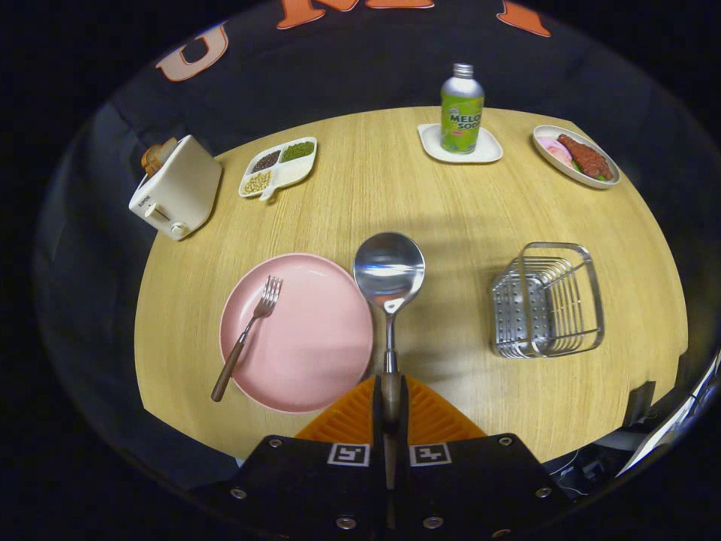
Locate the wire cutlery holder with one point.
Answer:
(547, 309)

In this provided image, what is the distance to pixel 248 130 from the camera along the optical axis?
2.079 ft

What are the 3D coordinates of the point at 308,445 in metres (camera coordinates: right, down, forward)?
(-0.021, 0.069, 0.064)

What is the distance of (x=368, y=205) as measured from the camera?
345 millimetres

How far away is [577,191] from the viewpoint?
0.267 metres

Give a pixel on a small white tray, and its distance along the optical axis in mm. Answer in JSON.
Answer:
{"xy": [487, 152], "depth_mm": 336}

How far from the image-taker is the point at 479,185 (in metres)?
0.315

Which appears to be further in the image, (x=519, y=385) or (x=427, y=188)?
(x=427, y=188)

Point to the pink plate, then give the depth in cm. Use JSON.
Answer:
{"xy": [314, 346], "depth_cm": 27.2}

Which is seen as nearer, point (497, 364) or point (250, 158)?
point (497, 364)

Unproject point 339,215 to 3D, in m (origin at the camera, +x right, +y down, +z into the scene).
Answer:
(-0.031, -0.092, 0.350)

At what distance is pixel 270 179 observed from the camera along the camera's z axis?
0.408 metres

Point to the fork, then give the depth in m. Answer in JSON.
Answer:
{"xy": [230, 367], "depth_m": 0.249}

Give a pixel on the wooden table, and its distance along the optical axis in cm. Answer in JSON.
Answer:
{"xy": [445, 203], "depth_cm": 31.5}

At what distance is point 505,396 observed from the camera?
19.4 centimetres

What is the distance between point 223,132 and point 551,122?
1.003m

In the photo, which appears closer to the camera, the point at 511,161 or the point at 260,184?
the point at 511,161

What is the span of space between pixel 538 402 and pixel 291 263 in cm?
35.4

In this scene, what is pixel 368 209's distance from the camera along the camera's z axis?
13.47 inches

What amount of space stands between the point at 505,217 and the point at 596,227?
0.166 m

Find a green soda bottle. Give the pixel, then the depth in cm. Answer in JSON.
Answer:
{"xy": [462, 109], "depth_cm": 25.1}

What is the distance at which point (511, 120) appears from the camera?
0.375m

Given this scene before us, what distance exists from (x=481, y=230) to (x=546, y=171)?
0.682ft
